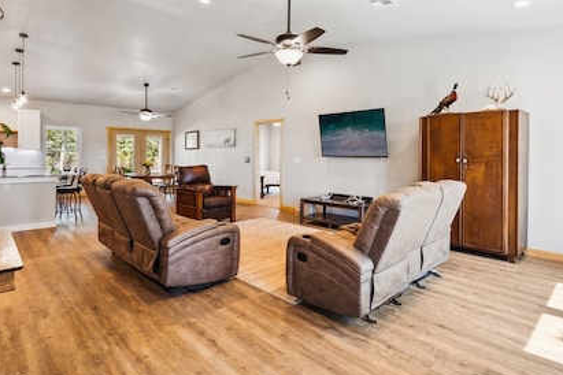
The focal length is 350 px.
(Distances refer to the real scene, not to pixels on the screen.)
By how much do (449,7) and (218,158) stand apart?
669cm

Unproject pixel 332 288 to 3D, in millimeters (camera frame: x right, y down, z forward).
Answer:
(385, 732, 2630)

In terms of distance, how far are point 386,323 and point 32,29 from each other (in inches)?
253

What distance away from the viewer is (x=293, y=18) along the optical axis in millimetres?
4519

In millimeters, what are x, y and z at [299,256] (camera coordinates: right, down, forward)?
(155, 546, 2877)

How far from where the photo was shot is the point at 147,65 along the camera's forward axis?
7.25 metres

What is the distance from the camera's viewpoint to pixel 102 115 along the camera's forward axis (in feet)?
33.3

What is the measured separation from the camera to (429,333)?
2.47 metres

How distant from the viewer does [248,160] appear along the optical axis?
27.2ft

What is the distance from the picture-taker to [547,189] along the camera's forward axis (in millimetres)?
4014

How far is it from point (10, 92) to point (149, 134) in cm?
355

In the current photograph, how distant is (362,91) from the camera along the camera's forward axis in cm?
577

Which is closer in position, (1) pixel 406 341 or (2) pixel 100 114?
(1) pixel 406 341

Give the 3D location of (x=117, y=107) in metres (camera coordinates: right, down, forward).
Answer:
(-4.77, -2.40, 10.36)

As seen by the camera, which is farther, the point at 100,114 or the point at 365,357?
the point at 100,114

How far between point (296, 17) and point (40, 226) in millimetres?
5149

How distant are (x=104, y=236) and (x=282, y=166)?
391 centimetres

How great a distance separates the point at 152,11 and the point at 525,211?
5811mm

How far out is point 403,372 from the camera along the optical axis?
2.05 metres

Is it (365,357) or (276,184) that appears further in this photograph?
(276,184)

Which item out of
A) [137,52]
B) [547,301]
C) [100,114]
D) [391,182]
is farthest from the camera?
[100,114]

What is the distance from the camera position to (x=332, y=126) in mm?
6119

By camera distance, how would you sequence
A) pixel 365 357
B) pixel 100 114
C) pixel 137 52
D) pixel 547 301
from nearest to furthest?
pixel 365 357
pixel 547 301
pixel 137 52
pixel 100 114
